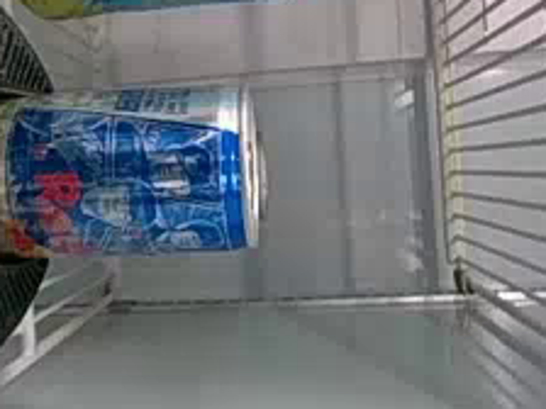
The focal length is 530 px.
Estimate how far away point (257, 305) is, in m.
0.427
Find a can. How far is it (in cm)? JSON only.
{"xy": [96, 174], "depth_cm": 13.9}
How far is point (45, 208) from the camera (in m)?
0.143
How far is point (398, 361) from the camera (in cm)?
29.0
